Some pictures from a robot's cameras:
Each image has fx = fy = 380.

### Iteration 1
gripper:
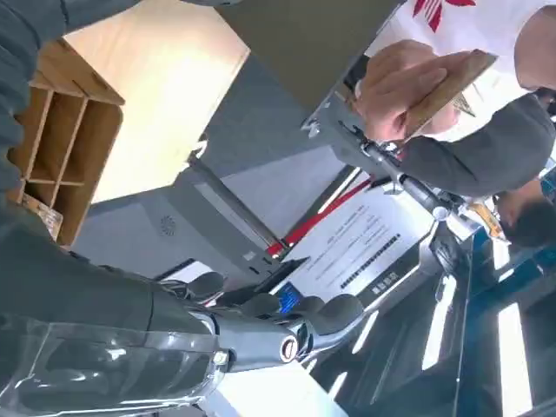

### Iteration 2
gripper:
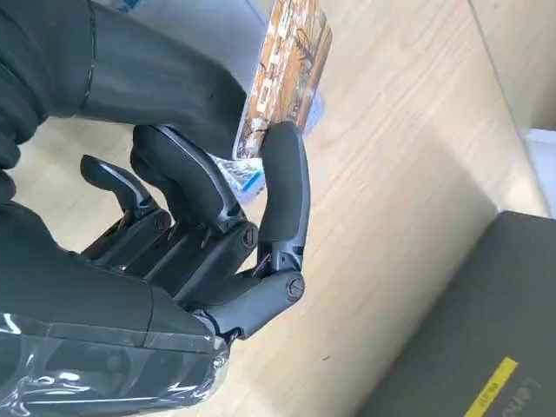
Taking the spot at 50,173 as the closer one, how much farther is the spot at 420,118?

The spot at 420,118 is farther by 5.5 inches.

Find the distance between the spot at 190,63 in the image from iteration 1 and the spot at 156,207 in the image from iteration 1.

Approximately 46.0 inches.

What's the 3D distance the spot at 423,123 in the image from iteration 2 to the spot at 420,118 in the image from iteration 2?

My estimate is 0.3 inches.

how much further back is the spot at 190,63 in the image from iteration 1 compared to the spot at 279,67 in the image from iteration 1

Looks like 6.3 inches.

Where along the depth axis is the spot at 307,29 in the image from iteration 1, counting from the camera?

Depth: 15.4 inches.

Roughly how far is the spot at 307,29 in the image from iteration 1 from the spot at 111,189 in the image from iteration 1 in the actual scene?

17.4 inches

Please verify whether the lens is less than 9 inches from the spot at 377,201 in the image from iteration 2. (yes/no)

No

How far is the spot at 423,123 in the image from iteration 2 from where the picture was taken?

The camera is 13.4 inches from the spot at 423,123 in the image from iteration 2.

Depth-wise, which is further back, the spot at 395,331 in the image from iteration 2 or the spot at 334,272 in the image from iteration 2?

Probably the spot at 395,331 in the image from iteration 2.

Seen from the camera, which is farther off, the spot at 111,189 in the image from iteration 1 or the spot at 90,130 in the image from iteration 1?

The spot at 111,189 in the image from iteration 1 is further away.

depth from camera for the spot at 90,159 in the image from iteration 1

Roughly 14.4 inches.

